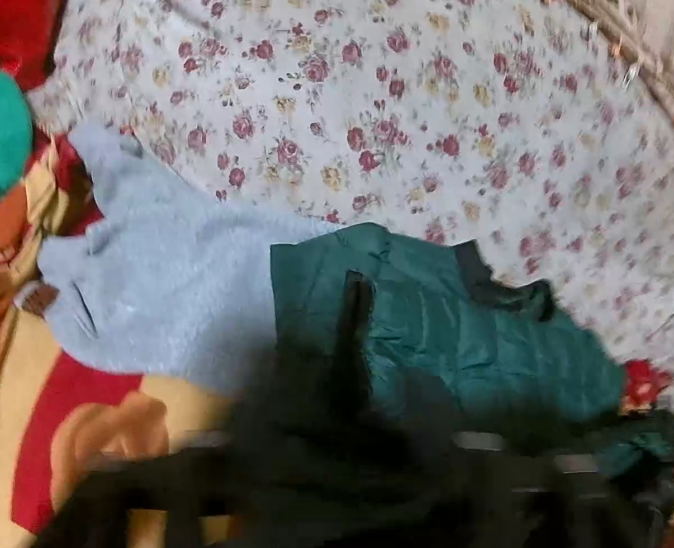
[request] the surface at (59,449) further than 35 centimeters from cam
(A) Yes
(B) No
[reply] B
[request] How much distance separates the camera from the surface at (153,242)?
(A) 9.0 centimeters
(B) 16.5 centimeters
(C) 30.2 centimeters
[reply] C
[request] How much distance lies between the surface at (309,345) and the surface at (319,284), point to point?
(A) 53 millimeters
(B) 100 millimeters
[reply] A
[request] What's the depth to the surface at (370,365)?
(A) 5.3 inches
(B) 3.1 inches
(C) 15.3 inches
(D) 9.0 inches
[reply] D
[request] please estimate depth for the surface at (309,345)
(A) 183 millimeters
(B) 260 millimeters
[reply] B
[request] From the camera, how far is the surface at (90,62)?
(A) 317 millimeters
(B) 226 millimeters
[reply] A
